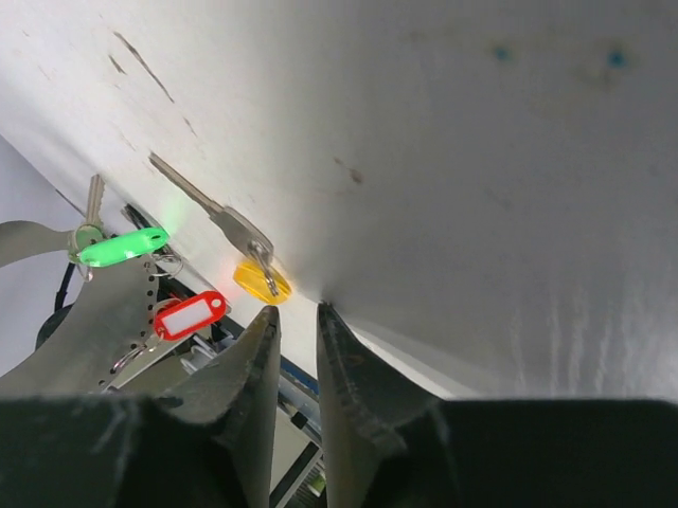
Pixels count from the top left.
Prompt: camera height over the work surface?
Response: It's 38 mm up.

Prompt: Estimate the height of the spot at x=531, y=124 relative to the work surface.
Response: It's 0 mm up.

